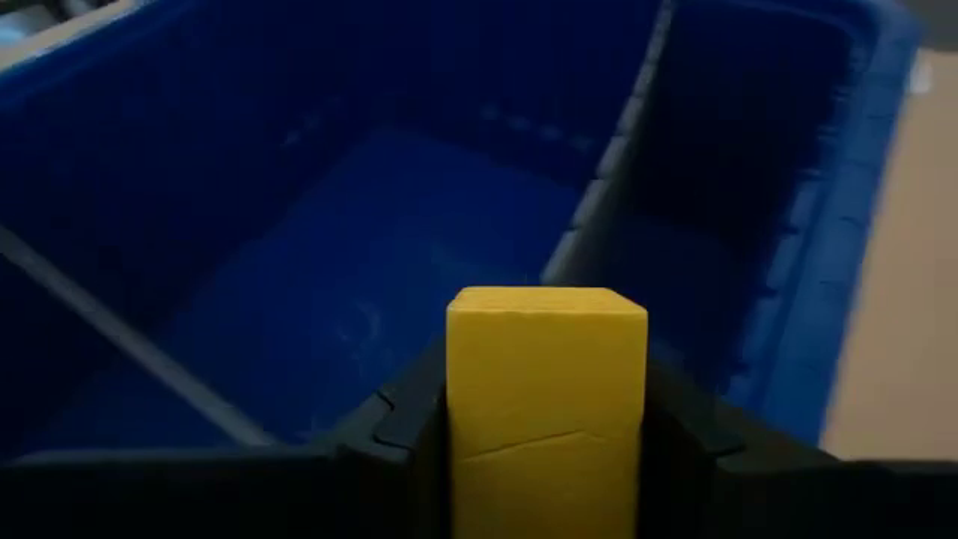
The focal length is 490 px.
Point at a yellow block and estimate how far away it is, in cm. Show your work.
Pixel: (547, 381)
Edge pixels: (448, 412), (642, 412)
Size in the image = 642 - 448 = 194 px
Real size ≈ 3.0 cm
Depth = focal length · real size / size in the image = 490 · 3.0 / 194 = 7.6 cm
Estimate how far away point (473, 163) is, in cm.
47.9
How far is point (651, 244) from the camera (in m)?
0.397
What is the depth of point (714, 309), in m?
0.361
